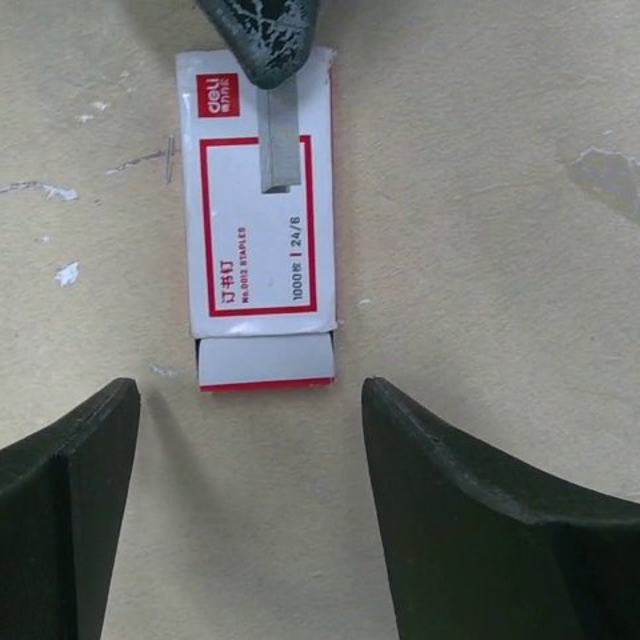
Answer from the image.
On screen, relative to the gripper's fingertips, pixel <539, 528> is lower.
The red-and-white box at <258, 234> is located 1.6 in from the end effector's fingertips.
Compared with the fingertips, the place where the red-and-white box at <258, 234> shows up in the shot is higher.
